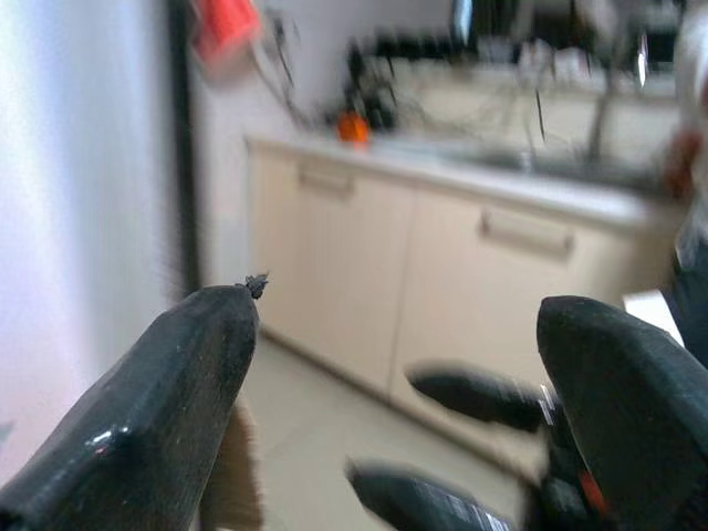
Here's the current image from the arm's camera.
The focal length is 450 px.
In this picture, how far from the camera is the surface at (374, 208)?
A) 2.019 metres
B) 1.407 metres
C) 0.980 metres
C) 0.980 metres
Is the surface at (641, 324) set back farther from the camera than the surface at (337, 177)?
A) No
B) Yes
A) No
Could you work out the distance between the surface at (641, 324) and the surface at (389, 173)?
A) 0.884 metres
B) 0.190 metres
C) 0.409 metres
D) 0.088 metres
A) 0.884 metres
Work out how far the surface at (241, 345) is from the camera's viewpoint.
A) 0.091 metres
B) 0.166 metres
A) 0.091 metres
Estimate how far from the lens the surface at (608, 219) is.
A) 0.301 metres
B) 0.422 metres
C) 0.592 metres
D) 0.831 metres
D) 0.831 metres
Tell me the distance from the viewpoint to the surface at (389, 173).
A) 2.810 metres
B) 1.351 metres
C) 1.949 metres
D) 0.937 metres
D) 0.937 metres
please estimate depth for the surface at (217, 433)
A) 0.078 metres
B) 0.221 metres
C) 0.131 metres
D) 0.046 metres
A) 0.078 metres
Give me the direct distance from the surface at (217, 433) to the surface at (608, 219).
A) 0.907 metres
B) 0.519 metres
A) 0.907 metres
